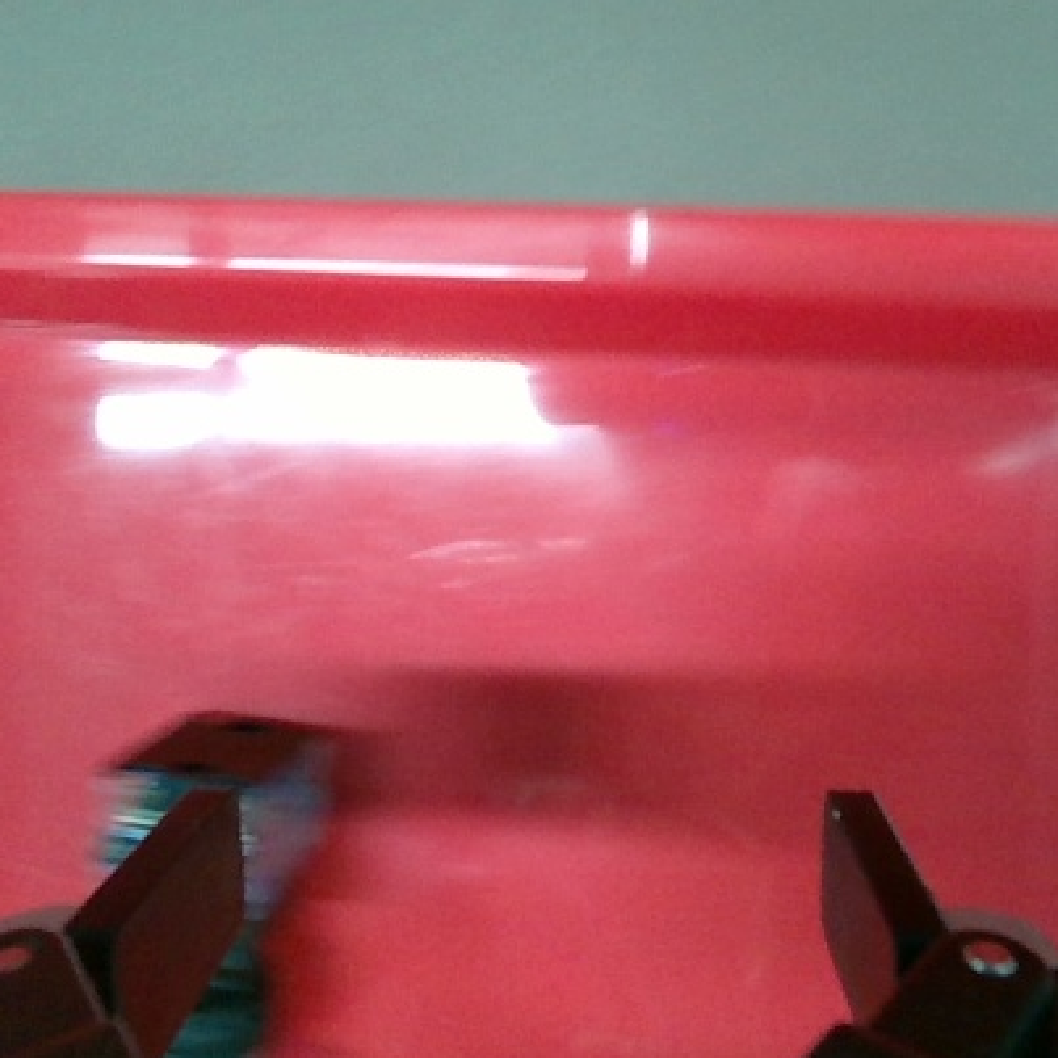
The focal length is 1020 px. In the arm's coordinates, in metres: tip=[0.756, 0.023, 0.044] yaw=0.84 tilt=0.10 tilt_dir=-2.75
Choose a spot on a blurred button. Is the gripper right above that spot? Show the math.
Blurred button: at (287, 817)
Spot straight below the gripper: (567, 764)
Offset right in the picture ≈ -0.053 m
Offset up in the picture ≈ -0.006 m
Picture right, in the arm's axes = (cos(yaw), sin(yaw)) = (cos(0.84), sin(0.84)) = (0.667, 0.745)
Picture up, in the arm's axes = (-sin(yaw), cos(yaw)) = (-0.745, 0.667)
Move = offset right × picture right + offset up × picture up = -0.053 × (0.667, 0.745) + (-0.006) × (-0.745, 0.667) = (-0.031, -0.043) m
New position = tip + move = (0.756, 0.023) + (-0.031, -0.043) = (0.725, -0.020) m
Distance to move = √((-0.031)² + (-0.043)²) = 0.053 m
Lined up (within 0.02 m)? 0.053 ≥ 0.02, so no
